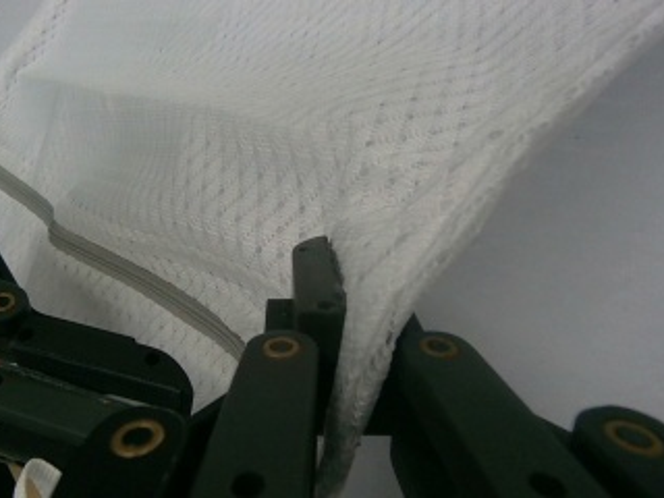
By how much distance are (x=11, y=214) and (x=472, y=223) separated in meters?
0.259

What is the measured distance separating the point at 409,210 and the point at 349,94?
0.257 feet

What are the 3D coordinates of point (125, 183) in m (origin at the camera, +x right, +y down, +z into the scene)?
(-0.094, -0.030, 0.198)

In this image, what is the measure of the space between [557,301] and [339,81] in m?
0.103

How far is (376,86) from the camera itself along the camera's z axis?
0.154m

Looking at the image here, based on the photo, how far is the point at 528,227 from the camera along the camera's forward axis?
5.07 inches

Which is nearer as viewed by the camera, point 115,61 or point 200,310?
point 200,310

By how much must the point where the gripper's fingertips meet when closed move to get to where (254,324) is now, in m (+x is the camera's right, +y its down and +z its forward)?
(-0.024, 0.018, 0.029)

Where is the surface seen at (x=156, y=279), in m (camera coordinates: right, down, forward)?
(-0.069, 0.012, 0.172)

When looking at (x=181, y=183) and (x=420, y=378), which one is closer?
(x=420, y=378)

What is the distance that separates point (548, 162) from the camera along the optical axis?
0.414ft

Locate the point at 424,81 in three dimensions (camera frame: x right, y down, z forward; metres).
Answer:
(0.028, -0.051, 0.140)

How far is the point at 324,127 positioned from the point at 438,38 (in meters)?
0.046

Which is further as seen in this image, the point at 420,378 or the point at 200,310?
the point at 200,310

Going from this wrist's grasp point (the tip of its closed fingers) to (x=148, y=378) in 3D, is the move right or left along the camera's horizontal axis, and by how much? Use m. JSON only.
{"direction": "left", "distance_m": 0.033}

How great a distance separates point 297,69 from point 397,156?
0.253ft

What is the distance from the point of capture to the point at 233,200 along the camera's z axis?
16.5 cm

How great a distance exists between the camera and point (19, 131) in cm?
26.5

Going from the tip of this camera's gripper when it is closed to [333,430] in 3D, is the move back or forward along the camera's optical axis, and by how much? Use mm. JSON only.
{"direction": "back", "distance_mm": 32}

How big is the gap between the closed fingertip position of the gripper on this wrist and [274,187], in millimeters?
57

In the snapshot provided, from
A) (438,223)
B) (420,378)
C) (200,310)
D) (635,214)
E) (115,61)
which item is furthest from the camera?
(115,61)

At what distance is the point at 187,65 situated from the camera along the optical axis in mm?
211

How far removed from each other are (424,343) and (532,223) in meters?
0.071

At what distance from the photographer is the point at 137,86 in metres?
0.218

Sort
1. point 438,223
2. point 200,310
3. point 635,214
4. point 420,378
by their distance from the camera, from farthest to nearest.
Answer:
point 200,310 > point 635,214 > point 438,223 > point 420,378

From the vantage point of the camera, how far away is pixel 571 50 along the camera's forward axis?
4.26 inches

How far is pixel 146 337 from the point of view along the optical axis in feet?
0.552
